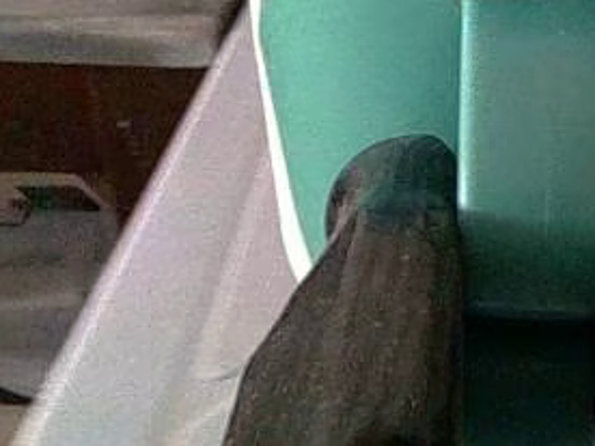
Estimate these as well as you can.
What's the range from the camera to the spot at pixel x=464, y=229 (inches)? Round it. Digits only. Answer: 3
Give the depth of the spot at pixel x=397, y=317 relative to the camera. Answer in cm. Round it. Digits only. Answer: 7
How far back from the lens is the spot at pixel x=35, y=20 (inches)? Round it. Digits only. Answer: 15
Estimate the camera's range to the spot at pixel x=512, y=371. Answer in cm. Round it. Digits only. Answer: 8
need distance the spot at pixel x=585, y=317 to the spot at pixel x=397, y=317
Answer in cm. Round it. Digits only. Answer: 2
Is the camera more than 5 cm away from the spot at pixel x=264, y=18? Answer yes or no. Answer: yes
